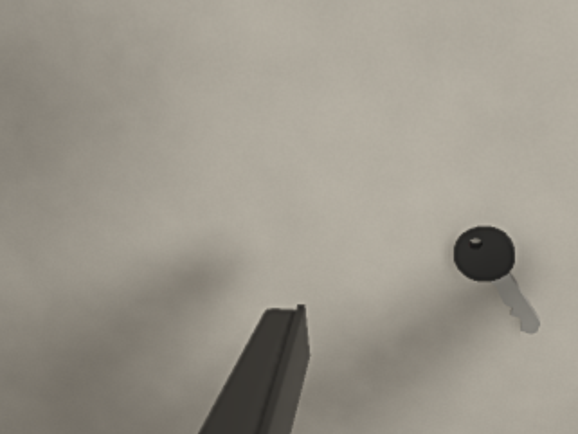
Q: Compare the depth of point (454, 22) and the key at (496, 269); which is closer to the camera?
A: Point (454, 22).
Q: Of point (153, 359) and point (355, 38), which sits deeper in the scene?
A: Point (153, 359).
Q: Between point (290, 44) and the key at (496, 269), what's the distance, in inches?
A: 3.6 inches.
Q: How far is point (355, 38) away from point (153, 359), in inches?
A: 5.7 inches.
Q: Where along the depth axis is point (186, 148), counting from the camera, in inches?
A: 8.4 inches.
Q: Compute the norm of the vector from point (321, 292) to point (454, 22). Measure in inches.
A: 4.0 inches.
Q: Is point (290, 44) more distant from the camera than 10 inches? (yes/no)
A: No.
